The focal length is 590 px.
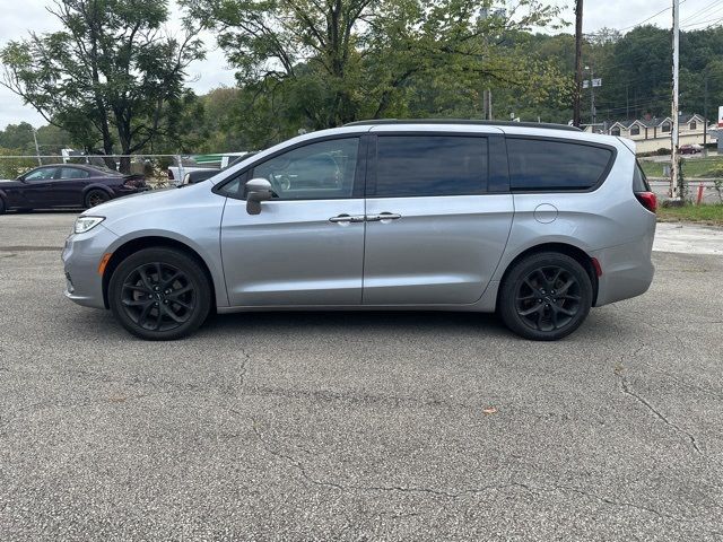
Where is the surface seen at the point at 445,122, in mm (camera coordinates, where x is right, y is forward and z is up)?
(733, 5172, 1295)

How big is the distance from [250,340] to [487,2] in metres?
18.4

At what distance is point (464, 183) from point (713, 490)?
9.51ft

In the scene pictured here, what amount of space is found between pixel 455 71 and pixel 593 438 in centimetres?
1859

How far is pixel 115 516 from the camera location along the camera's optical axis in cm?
259

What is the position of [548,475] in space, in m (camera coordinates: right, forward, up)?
(0.93, 2.95, -1.02)

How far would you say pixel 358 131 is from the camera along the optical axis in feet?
16.3

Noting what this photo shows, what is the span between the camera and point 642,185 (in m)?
5.11

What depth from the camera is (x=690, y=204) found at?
1886 cm

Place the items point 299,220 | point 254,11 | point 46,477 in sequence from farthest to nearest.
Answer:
point 254,11
point 299,220
point 46,477

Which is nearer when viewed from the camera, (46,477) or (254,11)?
(46,477)

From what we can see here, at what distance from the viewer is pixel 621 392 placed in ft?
13.1

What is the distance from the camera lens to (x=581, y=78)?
77.1 feet

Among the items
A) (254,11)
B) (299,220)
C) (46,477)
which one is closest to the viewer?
(46,477)

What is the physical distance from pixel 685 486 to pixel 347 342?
2.71 meters

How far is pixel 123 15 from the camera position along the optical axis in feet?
83.2

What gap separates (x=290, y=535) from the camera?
2.48 m

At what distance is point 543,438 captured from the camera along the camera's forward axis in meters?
3.33

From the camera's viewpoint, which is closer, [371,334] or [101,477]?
[101,477]

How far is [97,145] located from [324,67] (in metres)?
12.7

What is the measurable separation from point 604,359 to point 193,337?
3.34 metres

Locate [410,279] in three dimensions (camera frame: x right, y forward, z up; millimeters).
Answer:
(407, 4918, -70)

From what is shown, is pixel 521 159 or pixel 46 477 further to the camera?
pixel 521 159
